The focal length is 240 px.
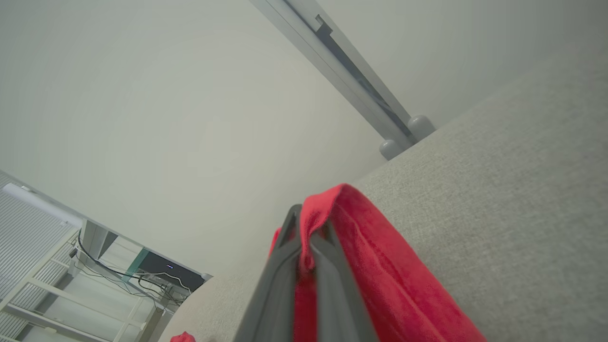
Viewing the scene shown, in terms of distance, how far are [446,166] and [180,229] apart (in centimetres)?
88.2

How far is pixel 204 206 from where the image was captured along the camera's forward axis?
74.1cm

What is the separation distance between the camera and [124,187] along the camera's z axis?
0.751 metres

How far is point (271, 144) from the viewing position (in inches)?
22.36

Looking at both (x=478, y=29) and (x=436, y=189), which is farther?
(x=478, y=29)

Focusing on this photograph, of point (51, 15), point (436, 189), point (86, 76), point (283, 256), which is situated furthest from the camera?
point (86, 76)

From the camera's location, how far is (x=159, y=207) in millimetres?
782

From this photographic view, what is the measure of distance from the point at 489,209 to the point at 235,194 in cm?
63.9

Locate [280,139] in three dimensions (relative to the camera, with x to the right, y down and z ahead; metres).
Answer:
(-0.056, -0.072, 0.558)

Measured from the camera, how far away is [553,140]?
128 mm

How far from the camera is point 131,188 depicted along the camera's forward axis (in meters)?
0.749

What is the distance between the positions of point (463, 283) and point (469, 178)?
0.244ft

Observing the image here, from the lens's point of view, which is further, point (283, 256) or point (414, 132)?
point (414, 132)

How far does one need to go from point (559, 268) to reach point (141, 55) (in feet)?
2.176

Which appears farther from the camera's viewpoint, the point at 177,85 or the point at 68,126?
the point at 68,126

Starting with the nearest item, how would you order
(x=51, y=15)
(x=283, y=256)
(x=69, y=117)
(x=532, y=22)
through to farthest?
(x=283, y=256), (x=532, y=22), (x=51, y=15), (x=69, y=117)

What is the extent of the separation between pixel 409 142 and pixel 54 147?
100.8cm

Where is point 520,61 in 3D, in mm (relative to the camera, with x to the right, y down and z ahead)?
(364, -185, 397)

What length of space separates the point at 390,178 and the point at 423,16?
0.316 metres

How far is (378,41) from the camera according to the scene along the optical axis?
0.423 metres

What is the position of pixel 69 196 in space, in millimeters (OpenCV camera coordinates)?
(-860, 92, 828)

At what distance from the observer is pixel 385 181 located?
0.240m

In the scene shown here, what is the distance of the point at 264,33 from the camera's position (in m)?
0.440
